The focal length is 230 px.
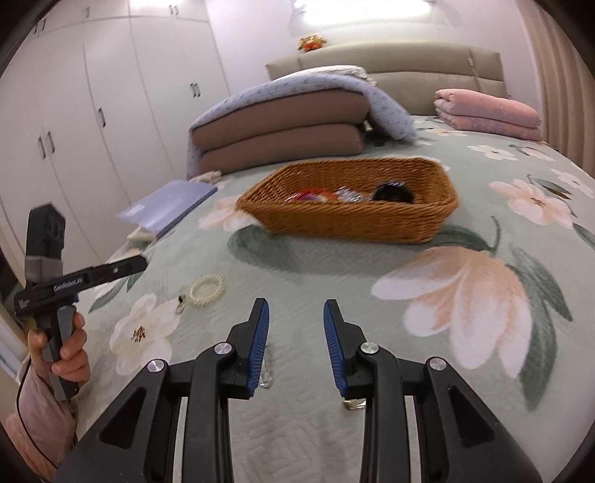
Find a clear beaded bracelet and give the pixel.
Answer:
(206,290)

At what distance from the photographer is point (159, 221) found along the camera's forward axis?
0.490 m

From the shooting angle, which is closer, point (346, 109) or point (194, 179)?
point (346, 109)

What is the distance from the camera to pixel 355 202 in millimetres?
237

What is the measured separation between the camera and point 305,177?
427 mm

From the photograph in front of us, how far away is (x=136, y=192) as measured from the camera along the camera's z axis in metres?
1.126

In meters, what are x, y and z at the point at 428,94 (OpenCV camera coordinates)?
(0.925, -1.080, 1.135)

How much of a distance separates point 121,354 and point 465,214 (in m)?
0.519

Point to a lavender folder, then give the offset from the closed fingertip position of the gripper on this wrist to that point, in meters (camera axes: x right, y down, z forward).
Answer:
[167, 204], offset (-0.352, -0.153, 0.415)

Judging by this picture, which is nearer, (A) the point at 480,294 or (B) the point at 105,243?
(A) the point at 480,294

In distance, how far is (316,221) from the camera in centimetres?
28.4

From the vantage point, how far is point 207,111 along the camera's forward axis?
2.269 feet

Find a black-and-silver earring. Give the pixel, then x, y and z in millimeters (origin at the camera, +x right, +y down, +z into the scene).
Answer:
(180, 304), at (-151, 74, 264)

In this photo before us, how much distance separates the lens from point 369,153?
2.058ft

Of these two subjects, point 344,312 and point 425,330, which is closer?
point 425,330

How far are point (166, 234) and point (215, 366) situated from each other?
1.643ft

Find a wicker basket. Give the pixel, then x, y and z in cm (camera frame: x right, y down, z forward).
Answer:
[372,223], at (8.6, -2.7, 25.0)

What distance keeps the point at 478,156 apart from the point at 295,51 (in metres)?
1.764

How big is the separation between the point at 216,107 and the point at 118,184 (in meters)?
0.837

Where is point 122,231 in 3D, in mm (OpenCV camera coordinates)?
(-1025, -93, 1059)

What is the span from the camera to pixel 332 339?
0.094 metres
